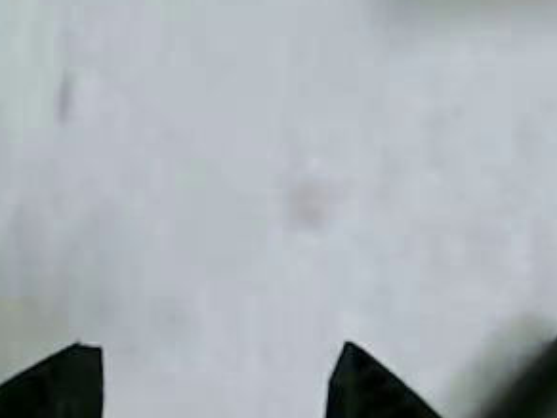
From the viewpoint of this photo, pixel (441, 388) is 8 in away.
The distance between the lens and pixel (264, 222) is 9 in.
The Euclidean distance from pixel (75, 375) to pixel (441, 388) measures 4 in.
Pixel (75, 375) appears at a camera distance of 5 in.
distance from pixel (264, 222) to pixel (25, 92) is roughly 3 in
